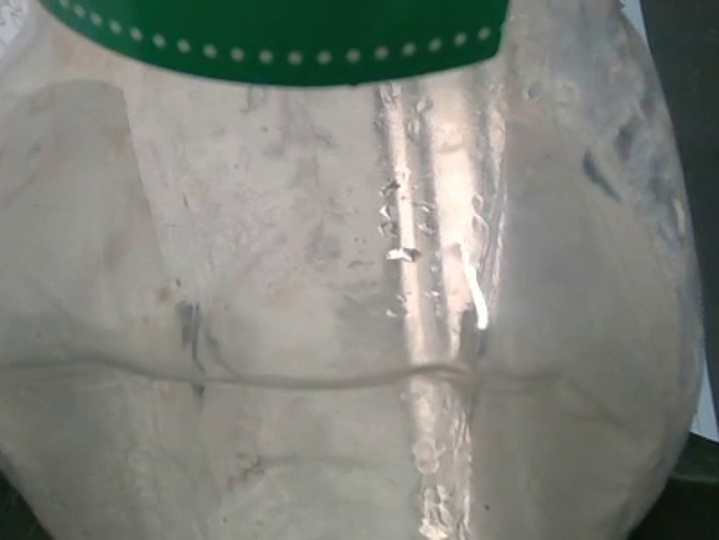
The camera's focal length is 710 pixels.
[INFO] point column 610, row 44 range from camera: 32 centimeters.
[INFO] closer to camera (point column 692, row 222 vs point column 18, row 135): Point column 18, row 135.
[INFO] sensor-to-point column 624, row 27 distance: 33 centimeters.
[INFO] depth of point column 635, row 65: 33 centimeters.
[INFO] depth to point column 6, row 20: 30 centimeters.
